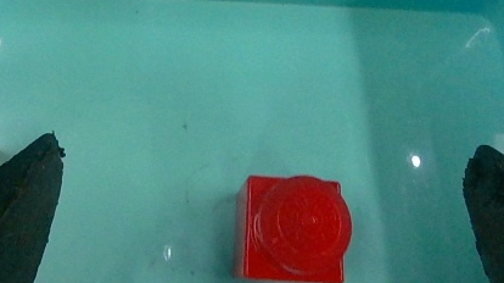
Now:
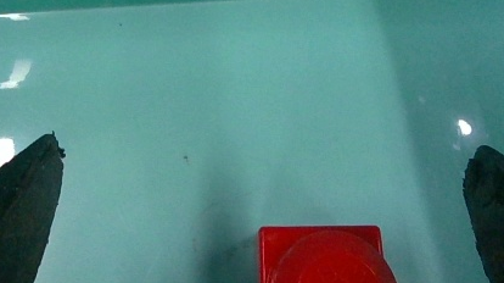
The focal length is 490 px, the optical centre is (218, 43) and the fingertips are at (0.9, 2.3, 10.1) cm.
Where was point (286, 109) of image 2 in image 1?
[271, 95]
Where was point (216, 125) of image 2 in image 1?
[211, 102]
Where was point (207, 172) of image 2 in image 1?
[201, 139]
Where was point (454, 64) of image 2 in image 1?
[410, 73]
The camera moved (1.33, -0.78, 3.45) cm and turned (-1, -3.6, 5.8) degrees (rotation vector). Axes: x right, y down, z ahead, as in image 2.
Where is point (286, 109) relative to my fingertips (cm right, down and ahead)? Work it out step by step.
Same point in image 1: (271, 95)
Lens distortion: small
Corrected for the turn = (271, 95) rotated by (1, 3.6, -5.8) degrees = (307, 80)
Disparity in y = 80 - 109 = -29 px
Pixels from centre = 80 - 43 = 37 px
Depth = (focal length * move down - pixels from centre * move ahead) / disparity = (490 * (-0.78) - 37 * 3.45) / (-29) = (-382.2 - 127.65) / (-29) = -509.85 / (-29) = 17.6 cm
Right of the camera = (x - centre x) * depth / focal length = (286 - 218) * 17.6 / 490 = 2.4 cm
Down from the camera = (y - centre y) * depth / focal length = (109 - 43) * 17.6 / 490 = 2.4 cm
From the fingertips = (right, down, depth) - fingertips = (2.4, 2.4, 17.6) - (0.9, 2.3, 10.1) = (1.5, 0.1, 7.5) cm
Between the fingers? no
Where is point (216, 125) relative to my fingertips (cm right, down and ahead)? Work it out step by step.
Same point in image 1: (211, 102)
Lens distortion: small
Corrected for the turn = (211, 102) rotated by (1, 3.6, -5.8) degrees = (247, 92)
Disparity in y = 92 - 125 = -33 px
Pixels from centre = 92 - 43 = 49 px
Depth = (focal length * move down - pixels from centre * move ahead) / disparity = (490 * (-0.78) - 49 * 3.45) / (-33) = (-382.2 - 169.05) / (-33) = -551.25 / (-33) = 16.7 cm
Right of the camera = (x - centre x) * depth / focal length = (216 - 218) * 16.7 / 490 = -0.1 cm
Down from the camera = (y - centre y) * depth / focal length = (125 - 43) * 16.7 / 490 = 2.8 cm
From the fingertips = (right, down, depth) - fingertips = (-0.1, 2.8, 16.7) - (0.9, 2.3, 10.1) = (-1.0, 0.5, 6.6) cm
Between the fingers? no
